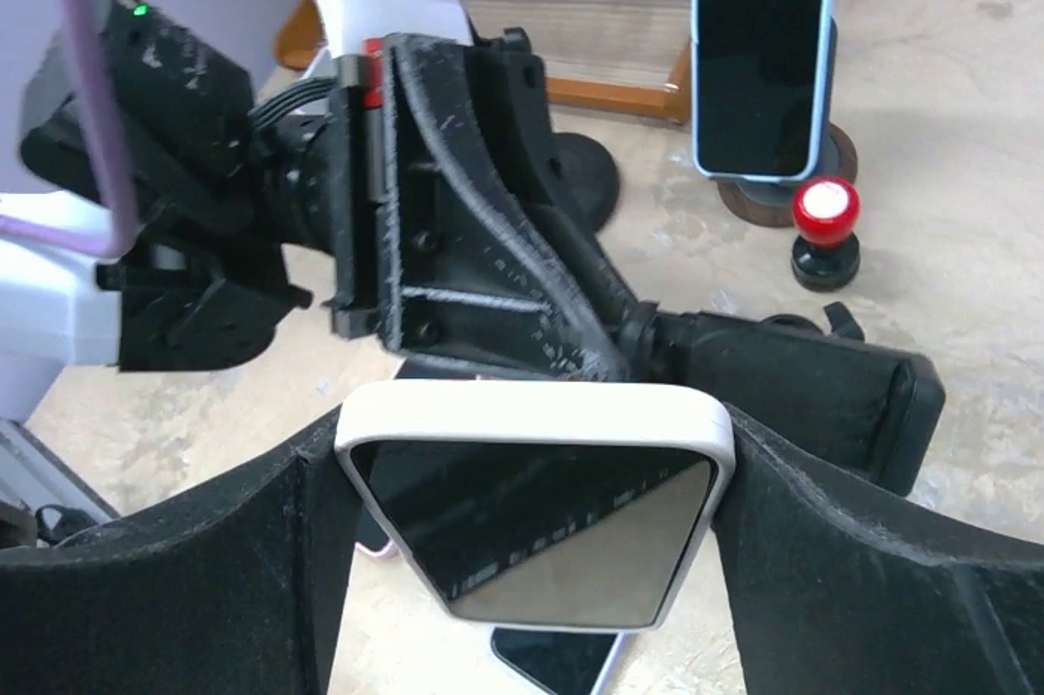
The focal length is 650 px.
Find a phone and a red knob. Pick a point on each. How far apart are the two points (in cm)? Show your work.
Phone: pixel (758, 17), depth ~ 35.9 cm
Red knob: pixel (824, 203), depth ~ 35.8 cm
Difference in the image plane ~ 11.0 cm
Depth difference = 35.9 - 35.8 = 0.1 cm
Straight-line distance = sqrt(difference in the image plane**2 + depth difference**2) = sqrt(11.0**2 + 0.1**2) = 11.0 cm
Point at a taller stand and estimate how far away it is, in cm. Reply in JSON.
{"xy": [758, 202], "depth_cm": 44.4}
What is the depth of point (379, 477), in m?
0.12
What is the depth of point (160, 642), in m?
0.07
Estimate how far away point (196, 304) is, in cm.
26.9
